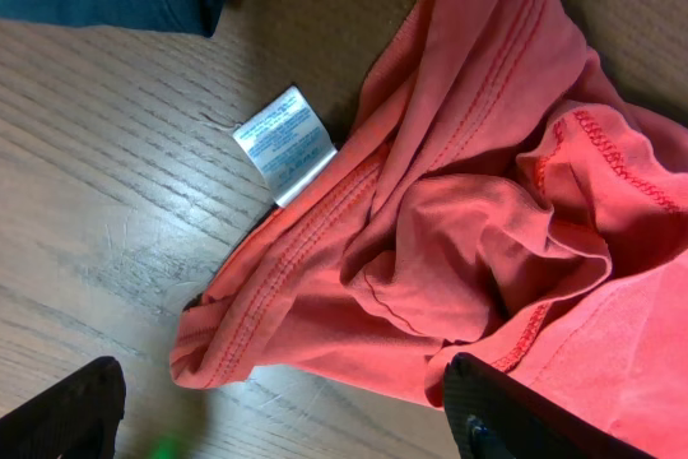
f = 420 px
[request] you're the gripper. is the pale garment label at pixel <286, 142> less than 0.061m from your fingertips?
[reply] no
